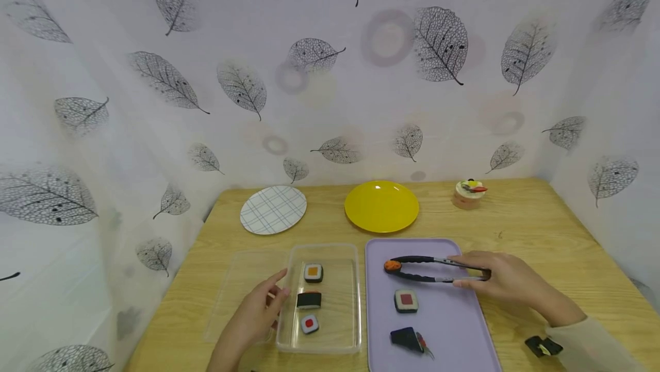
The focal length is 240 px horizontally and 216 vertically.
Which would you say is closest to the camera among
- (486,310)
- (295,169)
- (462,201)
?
(486,310)

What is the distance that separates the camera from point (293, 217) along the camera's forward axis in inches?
27.58

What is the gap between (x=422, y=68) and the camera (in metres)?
0.500

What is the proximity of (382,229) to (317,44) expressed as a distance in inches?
19.03

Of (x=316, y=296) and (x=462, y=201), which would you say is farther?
(x=462, y=201)

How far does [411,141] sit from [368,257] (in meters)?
0.345

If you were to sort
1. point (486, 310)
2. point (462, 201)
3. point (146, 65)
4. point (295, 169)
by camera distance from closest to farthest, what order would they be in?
point (486, 310) → point (146, 65) → point (462, 201) → point (295, 169)

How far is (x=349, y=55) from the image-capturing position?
0.489 meters

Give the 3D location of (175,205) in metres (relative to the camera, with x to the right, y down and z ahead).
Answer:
(-0.390, 0.053, 0.612)

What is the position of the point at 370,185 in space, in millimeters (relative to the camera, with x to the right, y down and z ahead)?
(107, -2, 649)

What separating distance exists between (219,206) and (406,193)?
1.858 feet

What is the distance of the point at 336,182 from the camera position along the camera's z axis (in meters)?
0.762

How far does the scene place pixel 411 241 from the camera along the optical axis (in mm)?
597

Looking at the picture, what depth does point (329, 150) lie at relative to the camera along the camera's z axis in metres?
0.676

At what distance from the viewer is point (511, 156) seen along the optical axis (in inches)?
25.63

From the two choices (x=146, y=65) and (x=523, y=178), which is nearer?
(x=146, y=65)

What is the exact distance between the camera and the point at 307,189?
0.769m

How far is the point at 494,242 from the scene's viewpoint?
0.573 meters

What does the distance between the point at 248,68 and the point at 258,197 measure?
408 mm

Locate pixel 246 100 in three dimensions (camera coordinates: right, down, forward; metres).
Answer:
(-0.198, -0.223, 0.574)

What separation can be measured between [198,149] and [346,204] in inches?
18.10

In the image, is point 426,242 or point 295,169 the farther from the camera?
point 295,169

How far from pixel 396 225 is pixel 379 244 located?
7.5 centimetres
